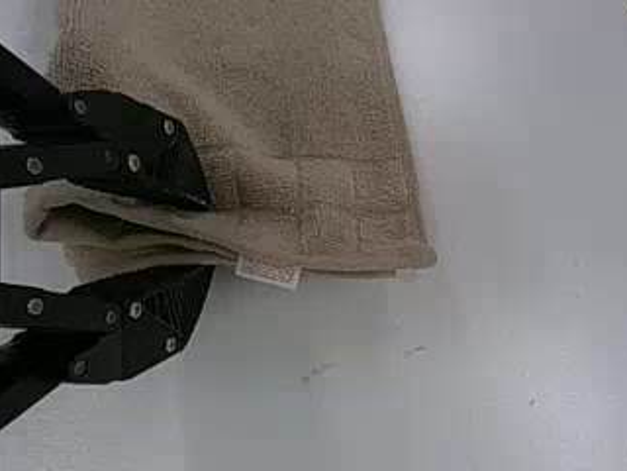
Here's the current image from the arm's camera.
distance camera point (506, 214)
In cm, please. Approximately 23.8 cm
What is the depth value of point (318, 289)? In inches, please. Approximately 8.3 in
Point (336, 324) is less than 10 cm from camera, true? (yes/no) No
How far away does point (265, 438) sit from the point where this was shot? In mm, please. Approximately 187 mm
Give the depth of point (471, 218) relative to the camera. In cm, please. Approximately 23.5 cm
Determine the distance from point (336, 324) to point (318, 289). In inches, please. Approximately 0.8 in
